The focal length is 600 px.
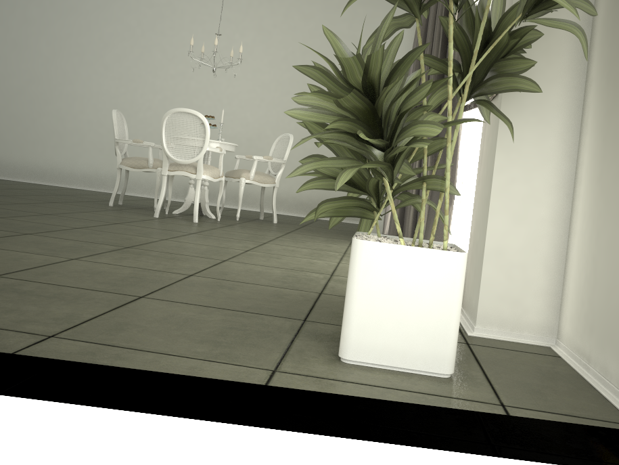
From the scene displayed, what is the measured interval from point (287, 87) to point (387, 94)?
733 centimetres

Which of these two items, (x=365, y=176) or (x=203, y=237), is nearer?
(x=365, y=176)

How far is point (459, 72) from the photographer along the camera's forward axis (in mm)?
2029

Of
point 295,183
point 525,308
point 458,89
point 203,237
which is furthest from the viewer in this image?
point 295,183

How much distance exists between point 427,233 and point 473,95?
846 millimetres

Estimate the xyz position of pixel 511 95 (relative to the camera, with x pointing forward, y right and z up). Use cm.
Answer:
(223, 77, 52)

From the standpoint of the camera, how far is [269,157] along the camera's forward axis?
262 inches

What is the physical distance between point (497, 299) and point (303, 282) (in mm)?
1051

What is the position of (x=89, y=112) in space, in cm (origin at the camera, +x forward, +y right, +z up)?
(910, -337, 184)

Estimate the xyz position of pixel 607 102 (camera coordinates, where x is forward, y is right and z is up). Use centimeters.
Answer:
(195, 100, 43)

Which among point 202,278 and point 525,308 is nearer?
point 525,308

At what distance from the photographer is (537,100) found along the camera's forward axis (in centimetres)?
222

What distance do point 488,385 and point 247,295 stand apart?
115 centimetres

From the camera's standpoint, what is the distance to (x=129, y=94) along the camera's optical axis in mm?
9002

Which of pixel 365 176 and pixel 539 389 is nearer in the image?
pixel 539 389

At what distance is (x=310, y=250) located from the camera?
4.49 m

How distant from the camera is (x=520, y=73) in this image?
6.42 ft

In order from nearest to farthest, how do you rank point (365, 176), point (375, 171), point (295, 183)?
point (375, 171)
point (365, 176)
point (295, 183)

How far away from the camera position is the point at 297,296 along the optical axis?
2.66 m

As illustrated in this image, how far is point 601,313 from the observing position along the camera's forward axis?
6.10ft

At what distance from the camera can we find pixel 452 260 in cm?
168

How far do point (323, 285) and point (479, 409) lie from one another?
1580 millimetres

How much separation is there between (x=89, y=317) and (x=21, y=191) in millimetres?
5868
